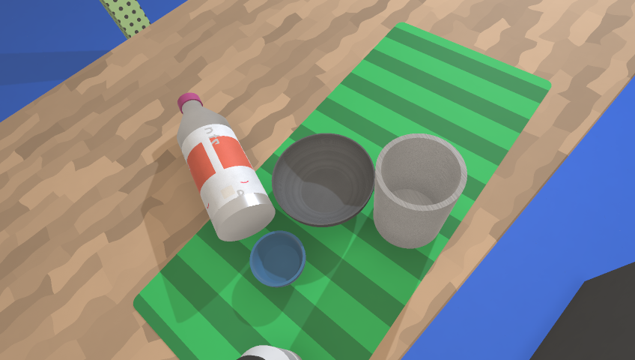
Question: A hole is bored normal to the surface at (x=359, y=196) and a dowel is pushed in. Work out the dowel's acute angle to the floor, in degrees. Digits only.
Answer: 52

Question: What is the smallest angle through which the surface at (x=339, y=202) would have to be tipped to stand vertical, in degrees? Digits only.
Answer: 89

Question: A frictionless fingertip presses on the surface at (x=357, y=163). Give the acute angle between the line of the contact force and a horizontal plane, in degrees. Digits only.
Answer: 44

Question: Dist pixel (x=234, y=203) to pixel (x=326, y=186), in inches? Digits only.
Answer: 4.6

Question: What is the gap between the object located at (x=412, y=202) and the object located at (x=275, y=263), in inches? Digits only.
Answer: 3.3

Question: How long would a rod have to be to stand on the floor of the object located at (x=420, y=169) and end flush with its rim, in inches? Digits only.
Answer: 4.1

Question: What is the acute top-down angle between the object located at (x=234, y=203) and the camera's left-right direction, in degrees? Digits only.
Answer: 61

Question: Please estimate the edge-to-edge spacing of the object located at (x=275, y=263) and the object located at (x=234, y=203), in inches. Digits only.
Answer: 0.7

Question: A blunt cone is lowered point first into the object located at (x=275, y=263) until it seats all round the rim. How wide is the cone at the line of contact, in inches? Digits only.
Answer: 2.1

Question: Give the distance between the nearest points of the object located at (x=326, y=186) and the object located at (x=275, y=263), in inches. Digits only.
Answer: 0.6

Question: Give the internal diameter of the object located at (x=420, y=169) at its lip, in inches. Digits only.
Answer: 2.7

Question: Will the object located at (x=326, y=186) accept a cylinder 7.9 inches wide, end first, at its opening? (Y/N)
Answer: N

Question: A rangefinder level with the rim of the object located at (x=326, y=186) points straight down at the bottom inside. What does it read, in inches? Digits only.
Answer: 1.4

